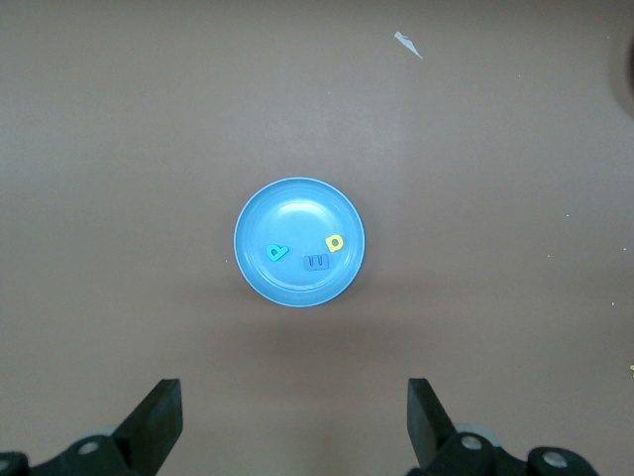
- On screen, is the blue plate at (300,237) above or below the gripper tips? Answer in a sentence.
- The blue plate at (300,237) appears above the gripper tips in the shot.
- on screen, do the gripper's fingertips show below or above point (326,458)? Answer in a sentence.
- The gripper's fingertips appear above point (326,458) in the 2D image.
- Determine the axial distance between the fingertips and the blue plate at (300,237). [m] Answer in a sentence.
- In the pointing direction, the distance still to close between the jaws and the blue plate is 0.437 m.
